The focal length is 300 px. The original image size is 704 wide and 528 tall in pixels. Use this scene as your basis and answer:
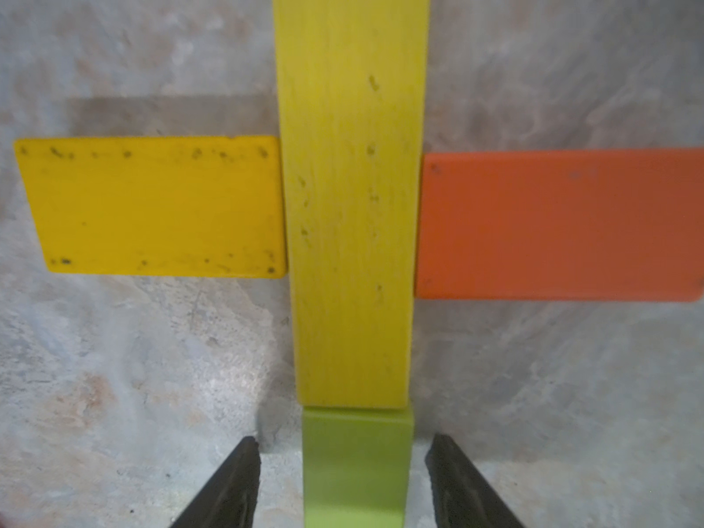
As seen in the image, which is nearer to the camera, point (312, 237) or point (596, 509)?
point (312, 237)

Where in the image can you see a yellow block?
(154, 206)

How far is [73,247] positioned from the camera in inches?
2.77

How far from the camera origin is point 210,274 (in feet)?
0.23

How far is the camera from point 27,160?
0.07 metres

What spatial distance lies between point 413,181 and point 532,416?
79 mm

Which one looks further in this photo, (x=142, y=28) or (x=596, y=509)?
(x=596, y=509)

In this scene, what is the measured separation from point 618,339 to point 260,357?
0.341 ft

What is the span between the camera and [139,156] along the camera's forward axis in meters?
0.07

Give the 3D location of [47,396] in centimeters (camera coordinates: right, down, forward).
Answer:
(-10.6, 4.3, 9.8)

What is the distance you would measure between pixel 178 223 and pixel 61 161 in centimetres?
2.8

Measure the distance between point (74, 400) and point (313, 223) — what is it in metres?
0.11

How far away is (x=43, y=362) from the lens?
3.72 inches

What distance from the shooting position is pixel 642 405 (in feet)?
0.29

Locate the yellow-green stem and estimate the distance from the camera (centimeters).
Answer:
(357, 467), 7.6 centimeters

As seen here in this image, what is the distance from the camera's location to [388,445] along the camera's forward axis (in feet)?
0.24

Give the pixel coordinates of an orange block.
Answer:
(570, 223)

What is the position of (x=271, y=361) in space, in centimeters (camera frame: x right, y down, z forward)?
(-2.5, 2.9, 9.0)

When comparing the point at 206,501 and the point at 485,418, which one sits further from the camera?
the point at 485,418

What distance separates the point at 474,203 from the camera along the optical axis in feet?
0.21
